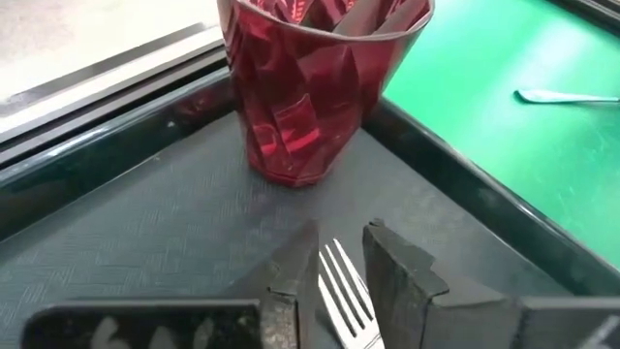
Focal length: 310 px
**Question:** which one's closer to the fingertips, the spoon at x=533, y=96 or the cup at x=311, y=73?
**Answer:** the cup

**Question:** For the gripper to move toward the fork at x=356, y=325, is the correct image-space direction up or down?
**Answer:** down

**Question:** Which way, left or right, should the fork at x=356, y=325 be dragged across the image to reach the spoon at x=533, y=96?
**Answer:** right

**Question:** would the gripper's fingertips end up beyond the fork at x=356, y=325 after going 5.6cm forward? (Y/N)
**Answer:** Y

